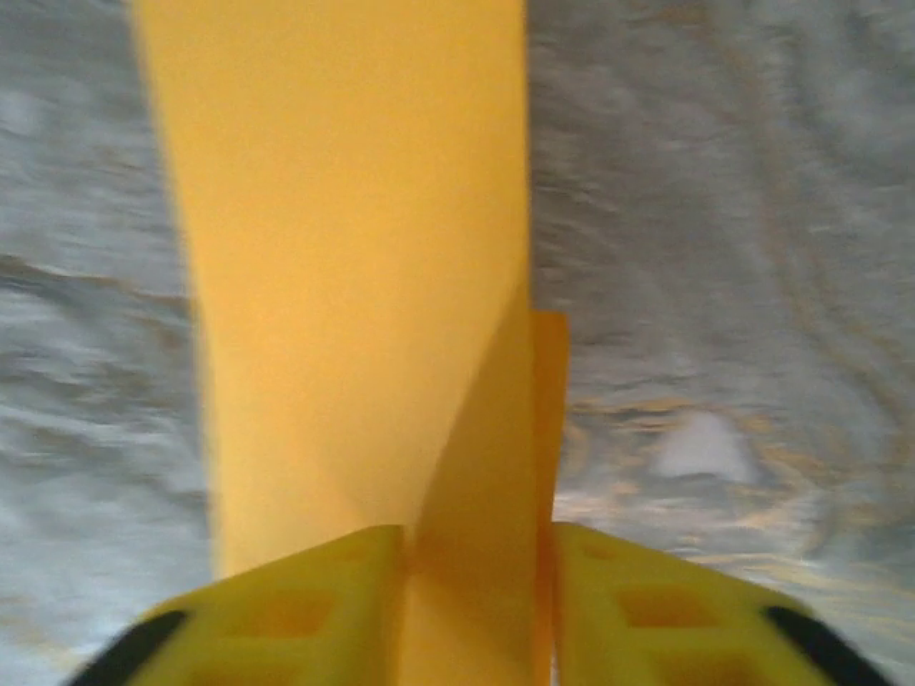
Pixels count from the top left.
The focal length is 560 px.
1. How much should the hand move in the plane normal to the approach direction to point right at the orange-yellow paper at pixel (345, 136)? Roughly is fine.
0.03 metres left; 0.06 metres up
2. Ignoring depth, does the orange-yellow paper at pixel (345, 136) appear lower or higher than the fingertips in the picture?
higher
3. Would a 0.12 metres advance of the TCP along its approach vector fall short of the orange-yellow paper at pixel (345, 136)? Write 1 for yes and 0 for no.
0
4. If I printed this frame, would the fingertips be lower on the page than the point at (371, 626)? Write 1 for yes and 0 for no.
0
